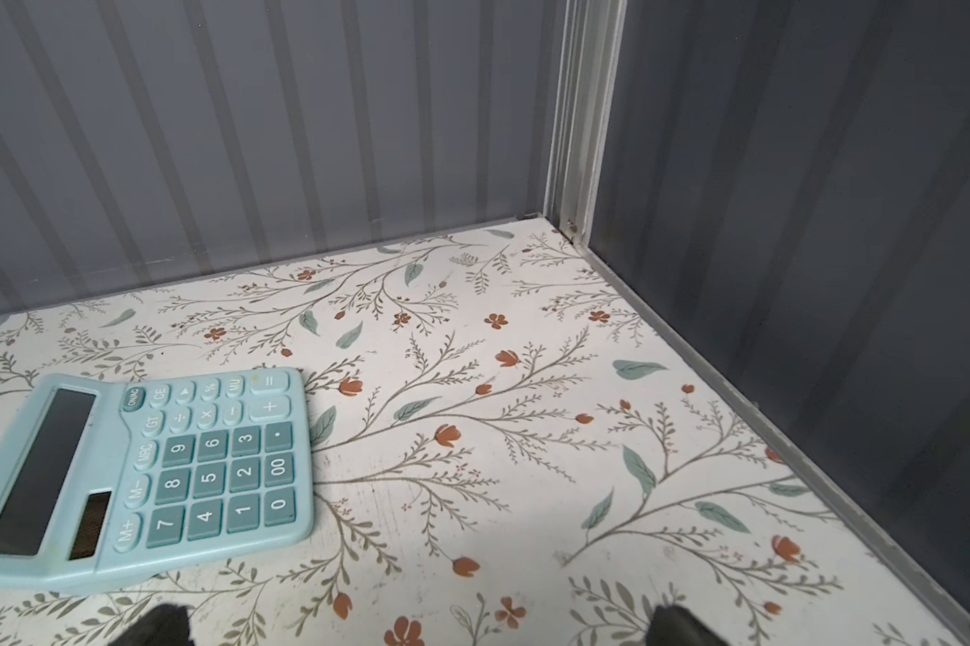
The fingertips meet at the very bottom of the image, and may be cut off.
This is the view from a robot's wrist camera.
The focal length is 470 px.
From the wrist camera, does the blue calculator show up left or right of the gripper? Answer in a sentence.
Aligning the TCP with the blue calculator requires a shift to the left.

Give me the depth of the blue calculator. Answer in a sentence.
The distance between the lens and the blue calculator is 23.4 centimetres.

